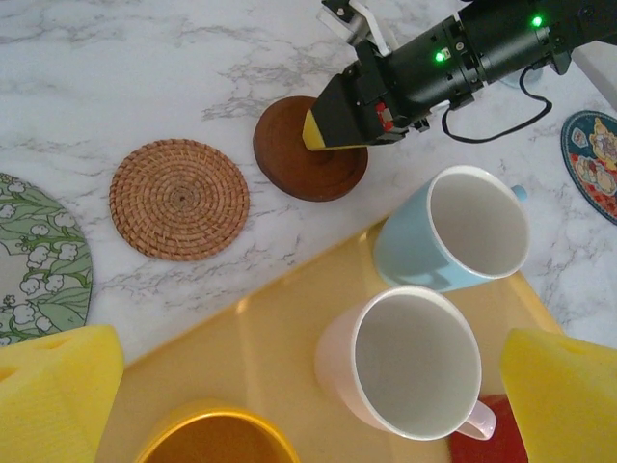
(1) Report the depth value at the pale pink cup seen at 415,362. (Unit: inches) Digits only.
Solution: 10.2
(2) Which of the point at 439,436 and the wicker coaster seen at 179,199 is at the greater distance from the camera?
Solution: wicker coaster seen at 179,199
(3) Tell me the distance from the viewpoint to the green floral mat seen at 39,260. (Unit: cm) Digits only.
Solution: 25.7
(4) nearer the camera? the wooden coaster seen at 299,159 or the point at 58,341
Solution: point at 58,341
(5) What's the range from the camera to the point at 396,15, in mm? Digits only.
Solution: 473
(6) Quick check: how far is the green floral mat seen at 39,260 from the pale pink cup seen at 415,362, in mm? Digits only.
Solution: 268
